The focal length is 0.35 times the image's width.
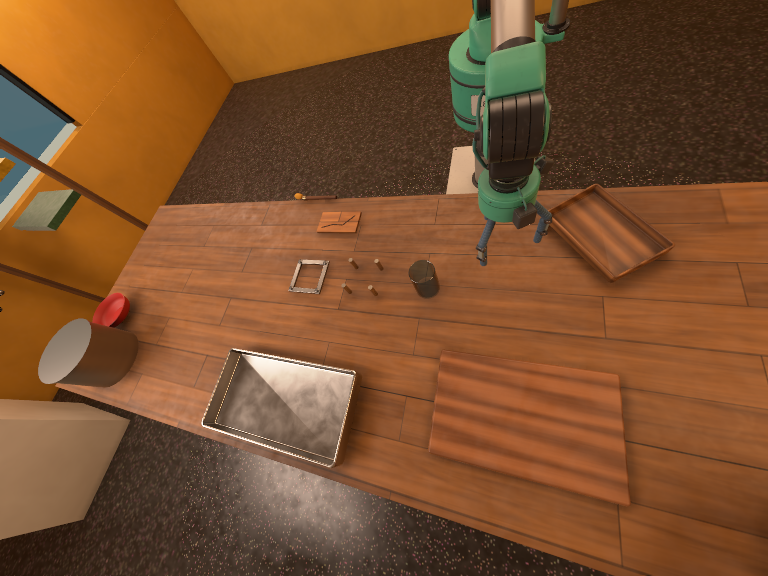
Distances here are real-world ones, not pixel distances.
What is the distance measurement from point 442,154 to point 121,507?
335.5cm

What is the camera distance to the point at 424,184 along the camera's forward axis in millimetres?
2270

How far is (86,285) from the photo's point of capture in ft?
8.73

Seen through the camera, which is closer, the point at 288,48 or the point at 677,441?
the point at 677,441

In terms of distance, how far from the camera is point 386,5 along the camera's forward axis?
285.1 cm

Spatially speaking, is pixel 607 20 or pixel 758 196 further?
pixel 607 20

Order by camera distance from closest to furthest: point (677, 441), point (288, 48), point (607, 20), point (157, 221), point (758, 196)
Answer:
point (677, 441), point (758, 196), point (157, 221), point (607, 20), point (288, 48)

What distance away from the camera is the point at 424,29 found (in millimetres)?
2969

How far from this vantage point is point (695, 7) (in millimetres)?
2199

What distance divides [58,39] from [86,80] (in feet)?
0.91

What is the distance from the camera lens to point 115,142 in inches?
109.75

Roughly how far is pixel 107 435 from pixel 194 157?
2968 millimetres

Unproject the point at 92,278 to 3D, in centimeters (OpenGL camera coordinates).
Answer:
(-269.4, 8.8, -269.8)

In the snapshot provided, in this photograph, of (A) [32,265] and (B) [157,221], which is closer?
(B) [157,221]

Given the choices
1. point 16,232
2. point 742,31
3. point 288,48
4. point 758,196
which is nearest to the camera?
point 758,196

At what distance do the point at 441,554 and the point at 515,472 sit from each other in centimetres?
102.1

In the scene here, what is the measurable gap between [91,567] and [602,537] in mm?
2830

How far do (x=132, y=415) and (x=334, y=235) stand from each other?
7.481ft

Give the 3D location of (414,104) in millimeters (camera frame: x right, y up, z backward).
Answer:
(281, 1692, -2692)

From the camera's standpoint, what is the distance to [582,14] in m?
2.52

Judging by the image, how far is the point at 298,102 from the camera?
3291 mm

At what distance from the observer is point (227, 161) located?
3225 mm

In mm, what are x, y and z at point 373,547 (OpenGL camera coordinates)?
(-51, -1273, -1432)
